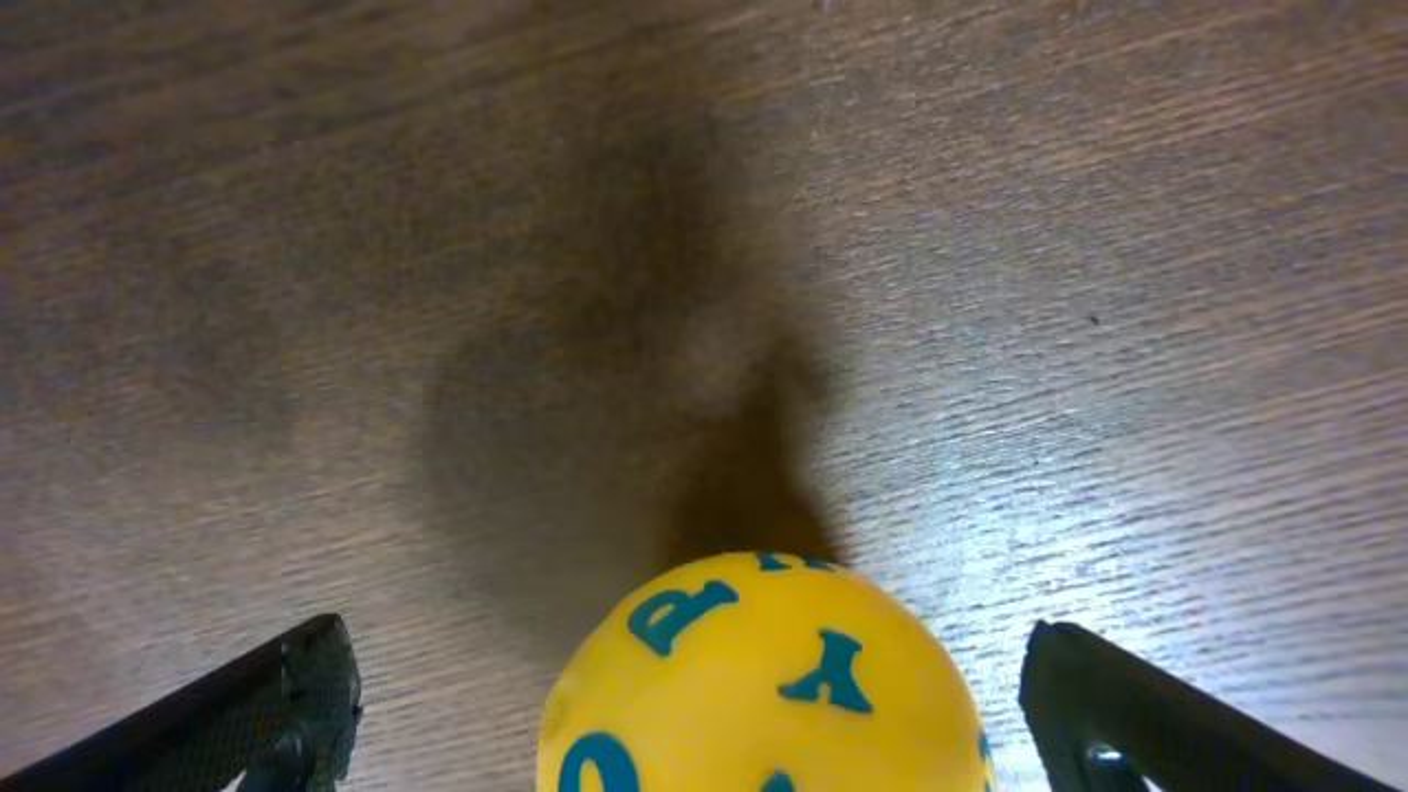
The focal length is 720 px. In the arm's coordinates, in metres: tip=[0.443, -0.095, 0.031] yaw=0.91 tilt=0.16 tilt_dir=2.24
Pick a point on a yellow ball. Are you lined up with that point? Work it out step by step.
Yellow ball: at (760, 680)
Spot straight below the gripper: (696, 655)
Gap right in the picture ≈ 0.008 m
Gap up in the picture ≈ 0.003 m
Picture right, in the arm's axes = (cos(yaw), sin(yaw)) = (cos(0.91), sin(0.91)) = (0.614, 0.790)
Picture up, in the arm's axes = (-sin(yaw), cos(yaw)) = (-0.790, 0.614)
Move = gap right × picture right + gap up × picture up = 0.008 × (0.614, 0.790) + 0.003 × (-0.790, 0.614) = (0.003, 0.008) m
New position = tip + move = (0.443, -0.095) + (0.003, 0.008) = (0.446, -0.087) m
Length of the move = √(0.003² + 0.008²) = 0.009 m
Lined up (within 0.02 m)? 0.009 < 0.02, so yes
